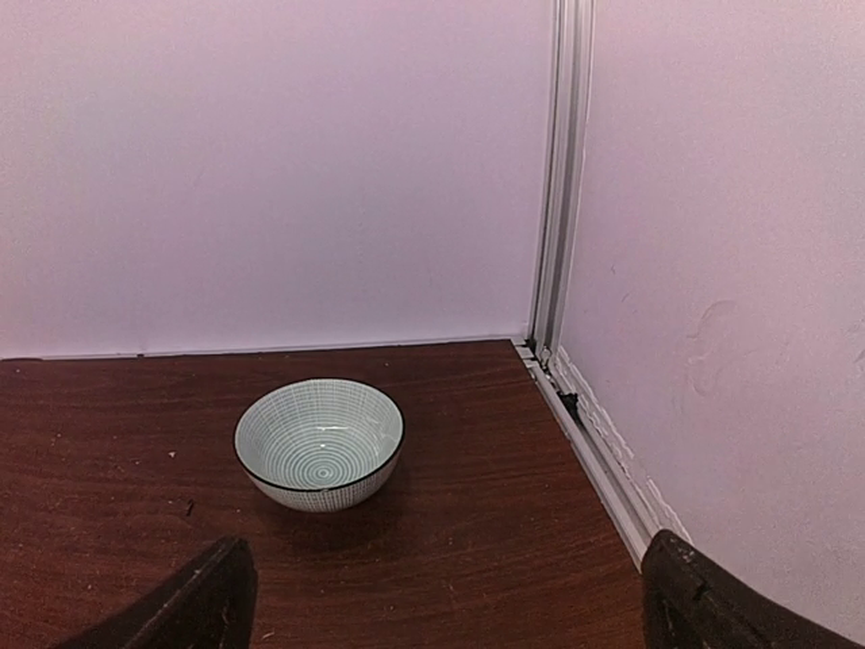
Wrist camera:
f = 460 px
[request] With 4 inches more along my pointing direction, would I still be short of the striped bowl at (319, 440)? Return a boolean.
[reply] True
[request] My fingers vs the striped bowl at (319, 440): how far apart, left to right? No need to be exact.
[reply] 3 inches left.
